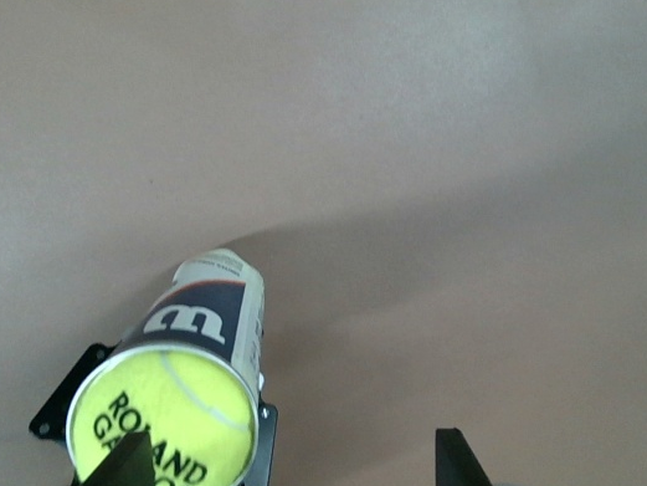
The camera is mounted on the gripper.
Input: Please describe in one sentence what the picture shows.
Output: The picture shows a cylindrical can with a bright yellow-green tennis ball visible at its near end, resting against a plain beige surface, with dark gripper fingers at the lower edge.
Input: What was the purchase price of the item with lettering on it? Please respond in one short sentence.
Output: The purchase price cannot be determined from the photo.
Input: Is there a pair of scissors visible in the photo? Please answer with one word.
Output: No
Input: Could you figure out which of the ball @ [163, 429] and point [67, 307] is farther away?
Output: point [67, 307]
Input: Point [633, 446] is how far from the camera?
Output: 17.5 inches
